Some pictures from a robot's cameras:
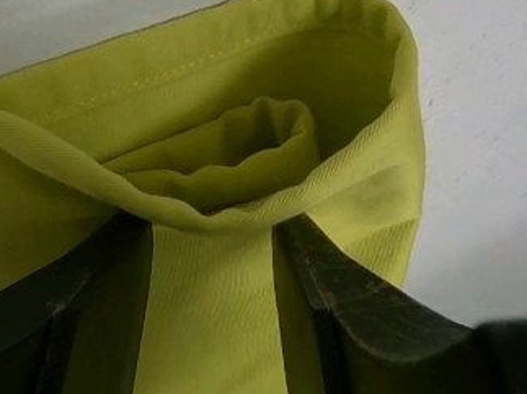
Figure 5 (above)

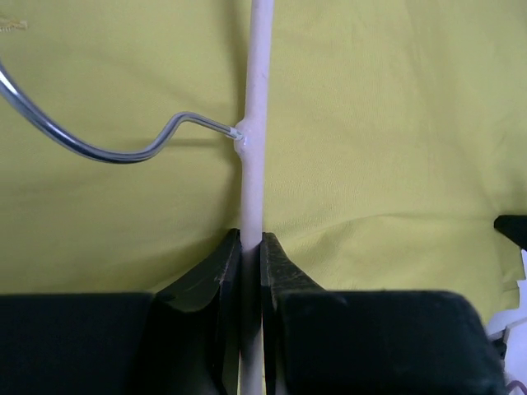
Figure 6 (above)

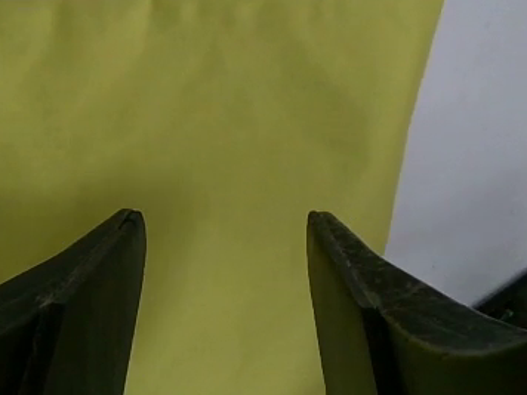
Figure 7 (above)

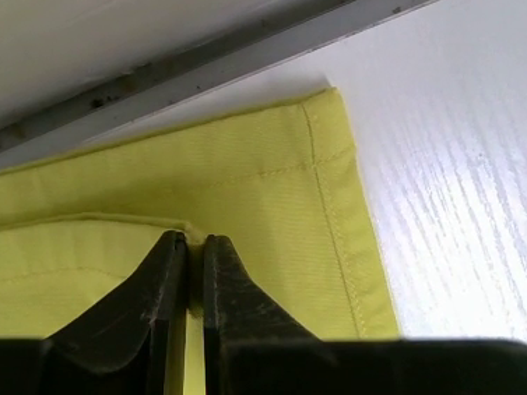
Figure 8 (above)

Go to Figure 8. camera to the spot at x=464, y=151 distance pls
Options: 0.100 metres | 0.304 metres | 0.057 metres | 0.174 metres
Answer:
0.174 metres
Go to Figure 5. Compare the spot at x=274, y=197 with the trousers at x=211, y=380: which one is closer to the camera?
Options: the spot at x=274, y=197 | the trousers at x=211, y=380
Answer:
the spot at x=274, y=197
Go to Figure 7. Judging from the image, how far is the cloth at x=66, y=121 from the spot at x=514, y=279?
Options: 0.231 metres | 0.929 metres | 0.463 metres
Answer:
0.463 metres
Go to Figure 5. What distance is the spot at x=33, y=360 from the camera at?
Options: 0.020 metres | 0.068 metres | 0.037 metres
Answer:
0.068 metres
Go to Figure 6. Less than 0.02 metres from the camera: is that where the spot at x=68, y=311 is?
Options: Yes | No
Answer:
No
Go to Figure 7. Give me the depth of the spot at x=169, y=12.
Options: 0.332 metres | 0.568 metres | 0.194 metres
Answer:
0.194 metres
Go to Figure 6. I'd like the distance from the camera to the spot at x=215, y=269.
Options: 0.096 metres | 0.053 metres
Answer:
0.096 metres
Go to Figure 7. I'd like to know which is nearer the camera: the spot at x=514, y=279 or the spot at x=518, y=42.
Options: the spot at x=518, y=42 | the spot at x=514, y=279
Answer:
the spot at x=518, y=42
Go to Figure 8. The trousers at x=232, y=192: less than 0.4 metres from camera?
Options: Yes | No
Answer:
Yes
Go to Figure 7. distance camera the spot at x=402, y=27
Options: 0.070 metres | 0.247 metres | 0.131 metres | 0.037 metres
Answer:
0.247 metres
